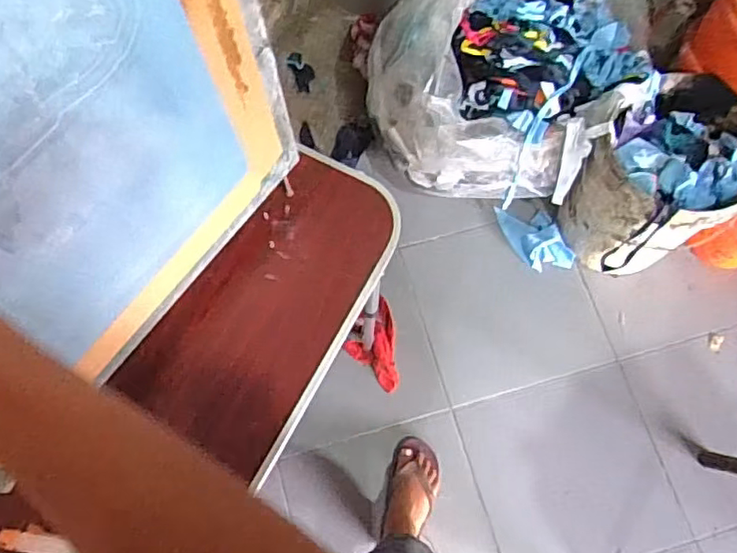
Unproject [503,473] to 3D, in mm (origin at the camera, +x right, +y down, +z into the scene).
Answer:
(297, 437, 1391)

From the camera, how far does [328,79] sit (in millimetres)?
1648

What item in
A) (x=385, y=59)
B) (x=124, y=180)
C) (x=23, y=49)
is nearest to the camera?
(x=23, y=49)

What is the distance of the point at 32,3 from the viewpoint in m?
0.361

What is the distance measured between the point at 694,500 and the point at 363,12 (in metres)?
1.409

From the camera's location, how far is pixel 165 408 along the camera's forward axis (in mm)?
722

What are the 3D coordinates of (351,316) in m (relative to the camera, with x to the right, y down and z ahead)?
(-0.020, 0.048, 0.756)

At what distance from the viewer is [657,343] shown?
4.993 feet

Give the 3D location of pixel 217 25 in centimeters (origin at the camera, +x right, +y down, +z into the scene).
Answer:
(-11.9, -19.8, 50.2)

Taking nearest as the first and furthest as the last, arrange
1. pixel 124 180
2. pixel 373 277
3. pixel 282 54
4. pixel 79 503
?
pixel 79 503
pixel 124 180
pixel 373 277
pixel 282 54

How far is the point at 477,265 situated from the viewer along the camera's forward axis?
152.6 centimetres

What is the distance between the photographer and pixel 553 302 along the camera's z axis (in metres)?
1.485

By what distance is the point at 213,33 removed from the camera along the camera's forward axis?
50.2 cm

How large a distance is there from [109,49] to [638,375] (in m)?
1.331

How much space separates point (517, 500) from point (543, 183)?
687 millimetres

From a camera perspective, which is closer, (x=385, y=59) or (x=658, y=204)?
(x=658, y=204)

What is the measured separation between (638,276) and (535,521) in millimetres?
602

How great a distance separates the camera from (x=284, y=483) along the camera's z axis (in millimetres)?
1294

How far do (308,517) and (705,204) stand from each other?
982mm

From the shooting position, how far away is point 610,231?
133.6cm

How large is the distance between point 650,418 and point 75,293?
125.5cm

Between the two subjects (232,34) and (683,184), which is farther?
(683,184)

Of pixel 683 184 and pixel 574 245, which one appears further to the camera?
pixel 574 245
